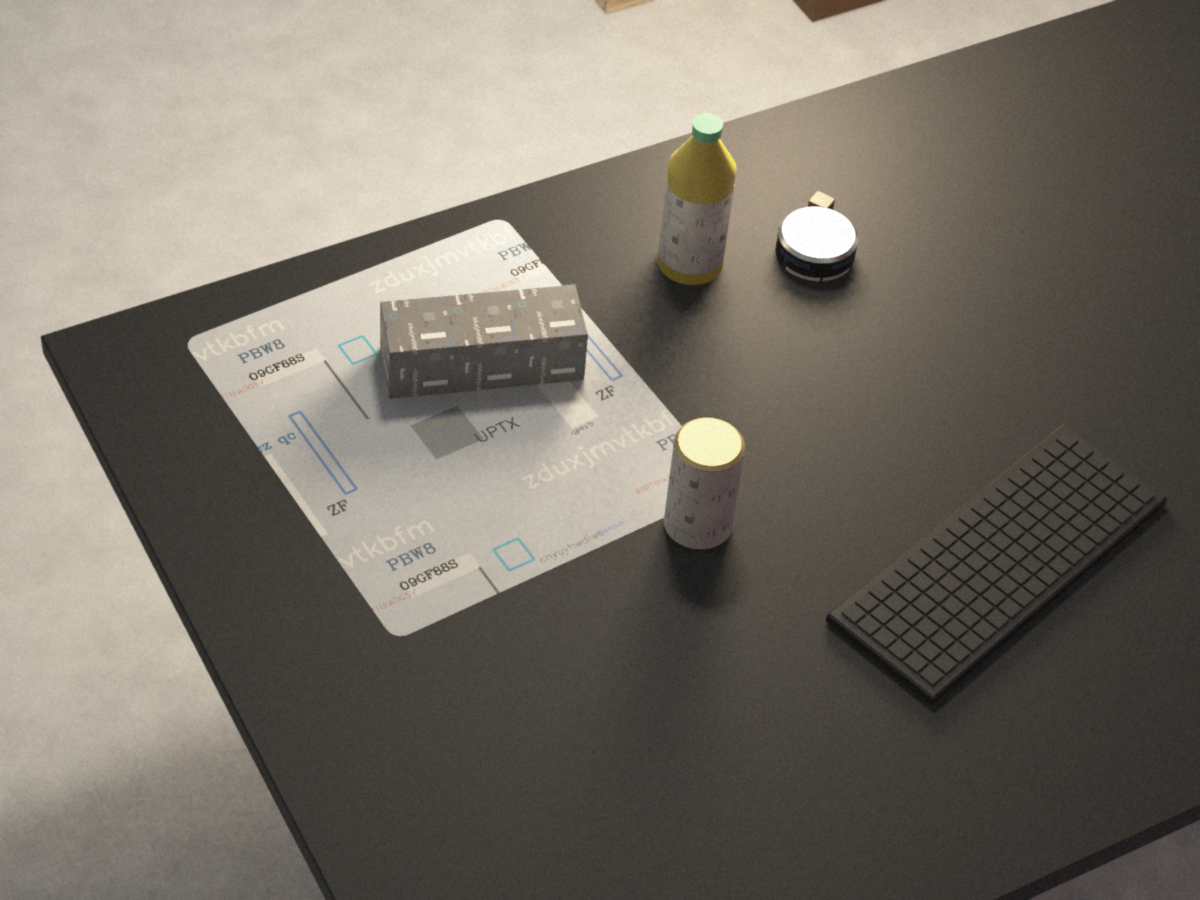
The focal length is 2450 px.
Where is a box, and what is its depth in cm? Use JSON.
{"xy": [482, 341], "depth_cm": 240.4}
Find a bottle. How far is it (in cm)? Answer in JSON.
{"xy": [697, 205], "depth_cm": 248.5}
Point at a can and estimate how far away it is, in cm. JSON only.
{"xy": [703, 483], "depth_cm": 225.7}
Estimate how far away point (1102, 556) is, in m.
2.352
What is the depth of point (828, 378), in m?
2.494
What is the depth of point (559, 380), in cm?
246.3
